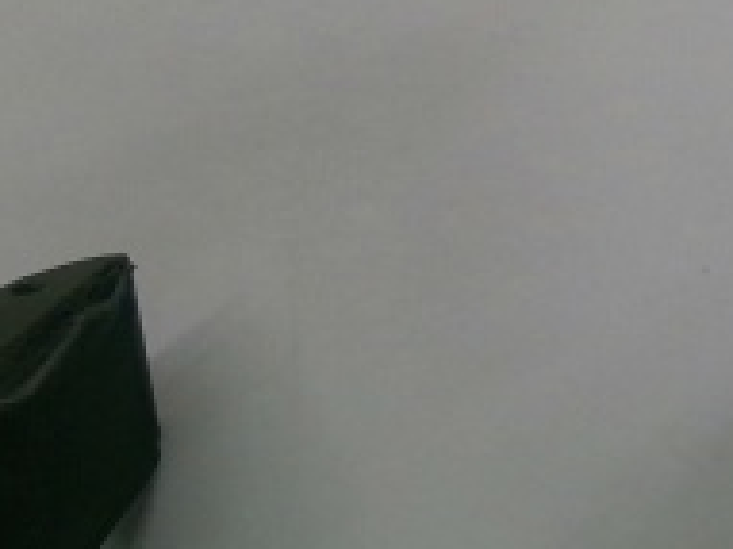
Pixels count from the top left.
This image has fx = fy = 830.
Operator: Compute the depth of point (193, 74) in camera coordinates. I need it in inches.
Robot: Somewhere near 4.7 in.
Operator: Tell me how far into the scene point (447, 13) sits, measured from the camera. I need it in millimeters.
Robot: 120 mm or so.
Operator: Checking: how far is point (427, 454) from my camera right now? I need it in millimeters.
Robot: Roughly 94 mm from the viewpoint.
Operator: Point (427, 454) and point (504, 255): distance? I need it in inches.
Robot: It's about 1.1 in.
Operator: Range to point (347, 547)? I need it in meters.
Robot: Maybe 0.090 m.
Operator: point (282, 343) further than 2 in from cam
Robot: Yes.
